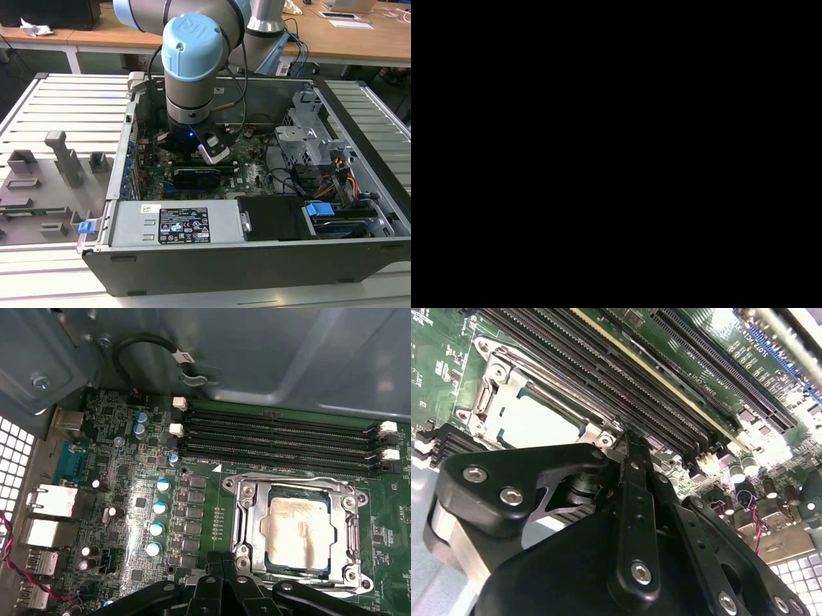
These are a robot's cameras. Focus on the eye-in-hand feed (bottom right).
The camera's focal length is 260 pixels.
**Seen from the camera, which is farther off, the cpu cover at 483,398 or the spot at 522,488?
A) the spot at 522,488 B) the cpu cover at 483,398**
B) the cpu cover at 483,398

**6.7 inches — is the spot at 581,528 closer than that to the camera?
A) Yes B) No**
A) Yes

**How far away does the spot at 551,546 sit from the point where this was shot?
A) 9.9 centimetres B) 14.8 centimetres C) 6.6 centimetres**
C) 6.6 centimetres

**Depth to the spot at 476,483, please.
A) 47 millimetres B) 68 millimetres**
B) 68 millimetres

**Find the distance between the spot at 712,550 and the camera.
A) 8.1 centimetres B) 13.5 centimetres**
A) 8.1 centimetres

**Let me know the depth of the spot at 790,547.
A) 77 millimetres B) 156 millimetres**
B) 156 millimetres

